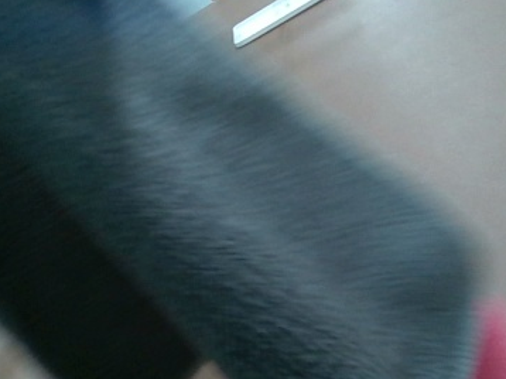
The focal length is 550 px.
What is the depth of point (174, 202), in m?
0.145
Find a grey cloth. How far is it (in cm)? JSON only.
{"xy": [195, 198], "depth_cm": 14.6}
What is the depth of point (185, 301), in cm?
14.9
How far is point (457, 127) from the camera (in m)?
0.528
